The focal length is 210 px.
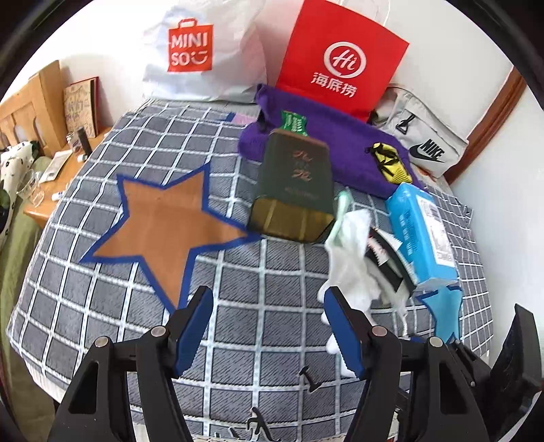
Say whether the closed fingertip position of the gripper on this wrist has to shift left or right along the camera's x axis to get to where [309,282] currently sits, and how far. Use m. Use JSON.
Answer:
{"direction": "right", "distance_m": 0.043}

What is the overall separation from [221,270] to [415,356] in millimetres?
175

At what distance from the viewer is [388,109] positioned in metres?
0.380

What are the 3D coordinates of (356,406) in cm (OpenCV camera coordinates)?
(9.5, 18.3, 15.5)

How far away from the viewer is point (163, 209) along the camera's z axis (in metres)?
0.211

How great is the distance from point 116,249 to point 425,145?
650mm

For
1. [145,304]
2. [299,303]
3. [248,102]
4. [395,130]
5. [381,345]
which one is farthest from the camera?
[395,130]

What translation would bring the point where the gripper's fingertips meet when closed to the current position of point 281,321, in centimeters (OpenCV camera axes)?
(1.2, 4.5, 5.7)

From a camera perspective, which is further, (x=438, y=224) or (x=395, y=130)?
(x=395, y=130)

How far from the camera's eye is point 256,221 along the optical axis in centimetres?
21.3

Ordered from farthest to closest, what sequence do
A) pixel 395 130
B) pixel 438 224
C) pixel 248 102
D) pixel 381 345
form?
pixel 395 130
pixel 248 102
pixel 438 224
pixel 381 345

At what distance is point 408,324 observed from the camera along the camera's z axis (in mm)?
215

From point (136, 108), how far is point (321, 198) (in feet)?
1.294

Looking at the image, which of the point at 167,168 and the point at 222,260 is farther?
the point at 167,168

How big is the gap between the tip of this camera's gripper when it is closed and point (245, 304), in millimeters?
66

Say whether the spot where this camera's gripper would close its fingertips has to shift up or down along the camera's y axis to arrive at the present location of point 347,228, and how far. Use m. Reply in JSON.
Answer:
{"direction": "up", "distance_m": 0.042}

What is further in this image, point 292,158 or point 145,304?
point 292,158

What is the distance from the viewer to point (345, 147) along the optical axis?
363mm

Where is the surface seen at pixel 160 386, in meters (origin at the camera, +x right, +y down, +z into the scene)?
(-0.033, 0.046, 0.045)

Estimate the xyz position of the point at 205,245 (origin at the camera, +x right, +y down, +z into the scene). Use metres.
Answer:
(-0.064, 0.010, 0.205)

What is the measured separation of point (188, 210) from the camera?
219mm

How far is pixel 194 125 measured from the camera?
0.293 meters

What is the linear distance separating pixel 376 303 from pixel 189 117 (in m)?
0.398

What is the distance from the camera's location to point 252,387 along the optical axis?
5.94 inches

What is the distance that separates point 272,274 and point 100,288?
0.179 metres

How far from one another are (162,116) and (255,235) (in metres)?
0.274

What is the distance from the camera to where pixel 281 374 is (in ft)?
0.533
